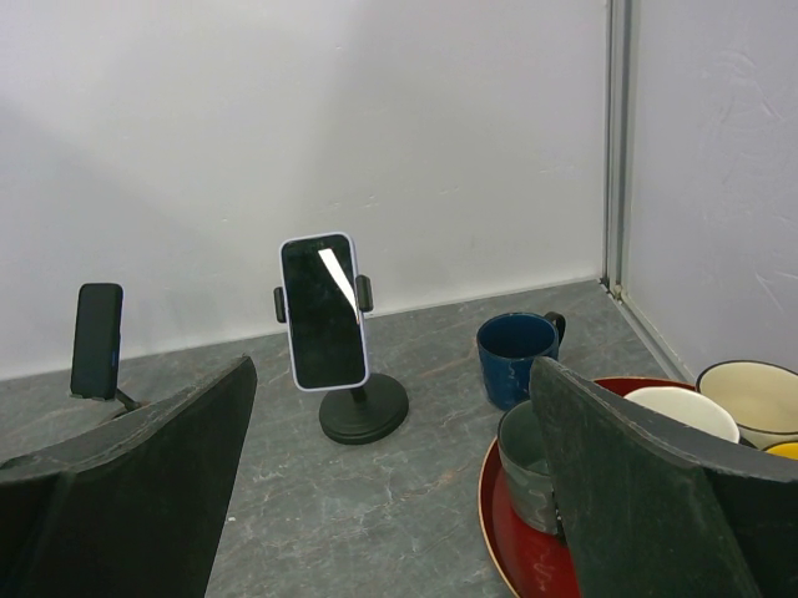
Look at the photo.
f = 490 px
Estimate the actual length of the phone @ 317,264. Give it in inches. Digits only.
5.8
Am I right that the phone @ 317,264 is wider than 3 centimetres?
yes
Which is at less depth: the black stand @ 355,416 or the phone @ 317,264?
phone
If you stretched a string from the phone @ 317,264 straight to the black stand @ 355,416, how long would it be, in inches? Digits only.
8.3
